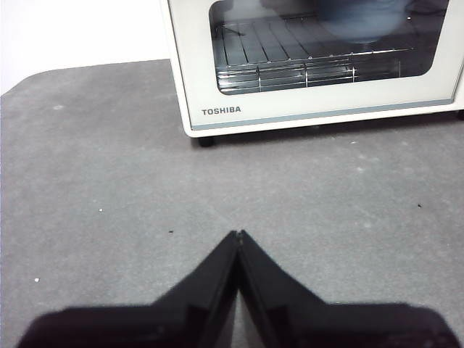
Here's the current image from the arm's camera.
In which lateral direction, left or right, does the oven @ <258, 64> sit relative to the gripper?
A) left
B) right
B
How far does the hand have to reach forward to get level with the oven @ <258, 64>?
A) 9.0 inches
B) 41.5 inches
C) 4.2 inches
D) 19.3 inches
A
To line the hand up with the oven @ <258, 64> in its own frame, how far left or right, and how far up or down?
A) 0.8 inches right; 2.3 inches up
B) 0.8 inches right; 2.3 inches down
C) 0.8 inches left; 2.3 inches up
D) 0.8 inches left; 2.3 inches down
A
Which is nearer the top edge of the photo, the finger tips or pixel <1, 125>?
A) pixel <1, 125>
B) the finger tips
A
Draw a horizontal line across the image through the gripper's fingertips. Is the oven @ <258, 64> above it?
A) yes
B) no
A
